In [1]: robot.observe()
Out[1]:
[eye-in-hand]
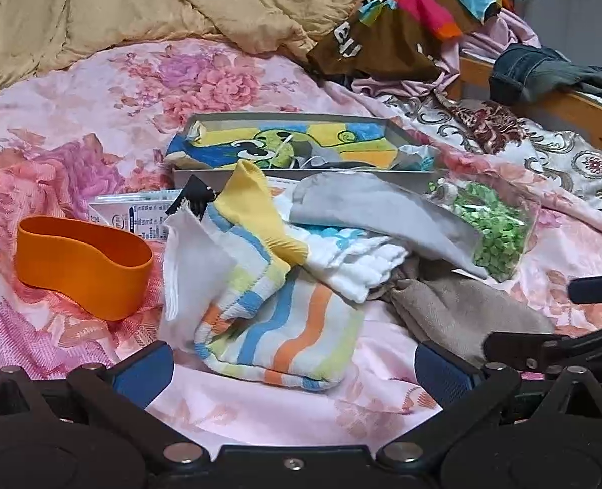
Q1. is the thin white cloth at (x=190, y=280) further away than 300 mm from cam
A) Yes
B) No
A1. B) No

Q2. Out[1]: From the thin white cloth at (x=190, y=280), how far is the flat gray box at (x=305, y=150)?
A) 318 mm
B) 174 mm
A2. A) 318 mm

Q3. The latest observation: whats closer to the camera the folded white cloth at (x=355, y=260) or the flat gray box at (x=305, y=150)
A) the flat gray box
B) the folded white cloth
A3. B) the folded white cloth

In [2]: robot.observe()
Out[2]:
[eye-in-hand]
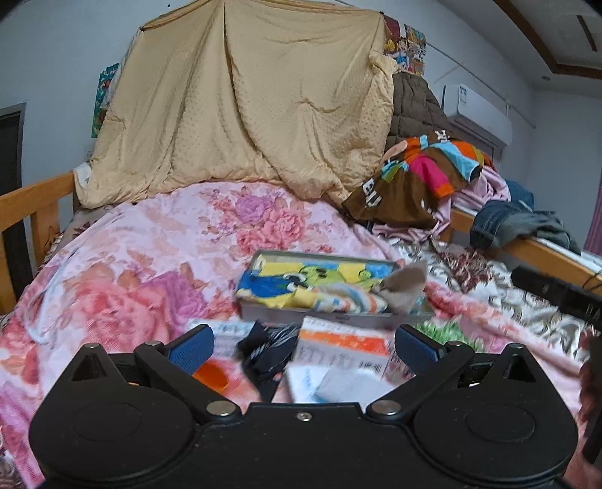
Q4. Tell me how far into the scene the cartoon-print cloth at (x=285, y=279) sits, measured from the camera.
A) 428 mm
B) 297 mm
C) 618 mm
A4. C) 618 mm

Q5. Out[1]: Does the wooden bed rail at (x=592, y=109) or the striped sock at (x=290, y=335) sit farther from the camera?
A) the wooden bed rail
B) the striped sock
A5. A) the wooden bed rail

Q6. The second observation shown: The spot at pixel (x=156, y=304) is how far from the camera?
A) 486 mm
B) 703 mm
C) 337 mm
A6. C) 337 mm

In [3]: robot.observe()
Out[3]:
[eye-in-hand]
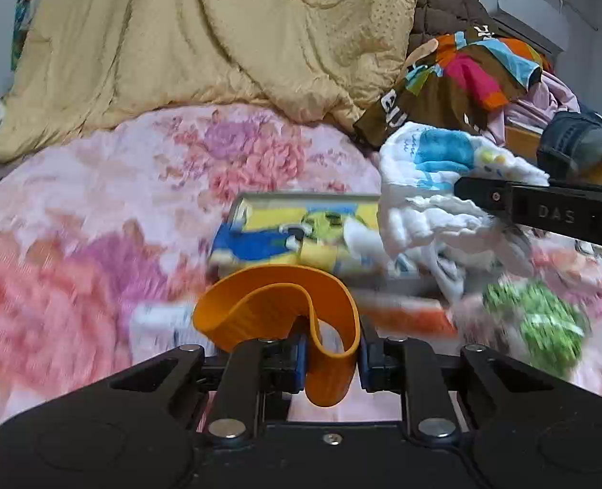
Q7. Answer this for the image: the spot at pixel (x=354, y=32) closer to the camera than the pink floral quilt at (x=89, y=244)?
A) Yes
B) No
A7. B) No

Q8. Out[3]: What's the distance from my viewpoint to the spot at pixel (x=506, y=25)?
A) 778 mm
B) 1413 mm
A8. B) 1413 mm

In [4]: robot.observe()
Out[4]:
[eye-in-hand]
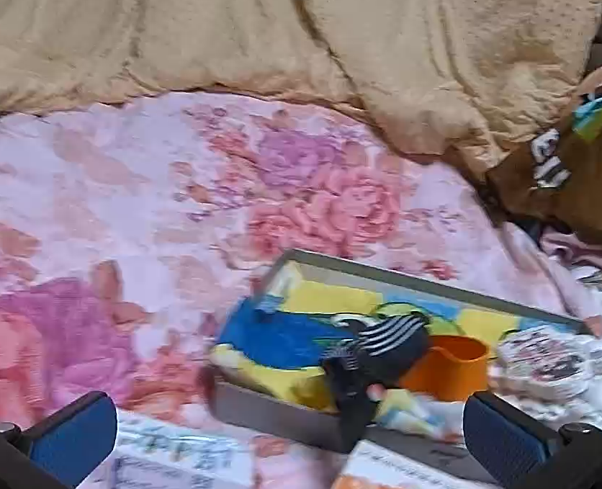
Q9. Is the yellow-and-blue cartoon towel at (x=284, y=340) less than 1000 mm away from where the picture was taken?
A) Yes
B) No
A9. A) Yes

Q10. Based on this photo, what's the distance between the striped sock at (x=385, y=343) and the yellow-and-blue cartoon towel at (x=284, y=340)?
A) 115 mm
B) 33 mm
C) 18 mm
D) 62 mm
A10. A) 115 mm

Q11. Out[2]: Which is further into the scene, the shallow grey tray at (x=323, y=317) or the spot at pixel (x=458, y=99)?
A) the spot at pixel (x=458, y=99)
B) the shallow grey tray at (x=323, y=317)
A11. A) the spot at pixel (x=458, y=99)

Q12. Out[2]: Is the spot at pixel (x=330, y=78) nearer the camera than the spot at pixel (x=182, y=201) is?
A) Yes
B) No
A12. B) No

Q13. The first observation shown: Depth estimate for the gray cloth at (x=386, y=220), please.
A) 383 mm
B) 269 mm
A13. B) 269 mm

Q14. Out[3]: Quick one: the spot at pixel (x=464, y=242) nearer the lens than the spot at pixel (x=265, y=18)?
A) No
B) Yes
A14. B) Yes

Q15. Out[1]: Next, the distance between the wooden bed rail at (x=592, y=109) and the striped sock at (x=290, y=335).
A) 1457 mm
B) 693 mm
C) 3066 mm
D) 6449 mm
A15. B) 693 mm

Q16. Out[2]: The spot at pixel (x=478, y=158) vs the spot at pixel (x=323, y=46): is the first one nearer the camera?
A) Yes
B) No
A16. A) Yes

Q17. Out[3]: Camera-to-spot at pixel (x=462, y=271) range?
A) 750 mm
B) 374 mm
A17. B) 374 mm

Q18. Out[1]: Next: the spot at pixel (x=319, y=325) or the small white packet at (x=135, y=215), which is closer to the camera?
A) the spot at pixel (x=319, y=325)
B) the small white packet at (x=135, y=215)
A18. A) the spot at pixel (x=319, y=325)

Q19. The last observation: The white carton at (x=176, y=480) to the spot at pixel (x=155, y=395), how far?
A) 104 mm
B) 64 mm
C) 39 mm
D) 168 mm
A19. A) 104 mm

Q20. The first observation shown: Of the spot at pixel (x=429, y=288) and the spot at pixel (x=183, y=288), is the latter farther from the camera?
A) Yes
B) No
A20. B) No

